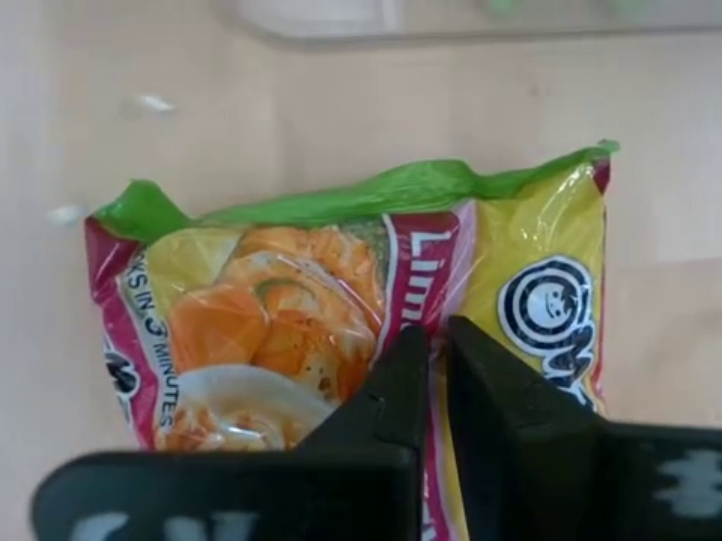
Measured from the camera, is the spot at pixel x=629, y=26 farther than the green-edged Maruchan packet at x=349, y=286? yes
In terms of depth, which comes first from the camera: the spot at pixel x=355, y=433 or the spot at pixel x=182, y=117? the spot at pixel x=355, y=433
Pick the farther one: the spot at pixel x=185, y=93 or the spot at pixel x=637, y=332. the spot at pixel x=637, y=332
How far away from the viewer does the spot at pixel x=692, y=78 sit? around 13.0 cm
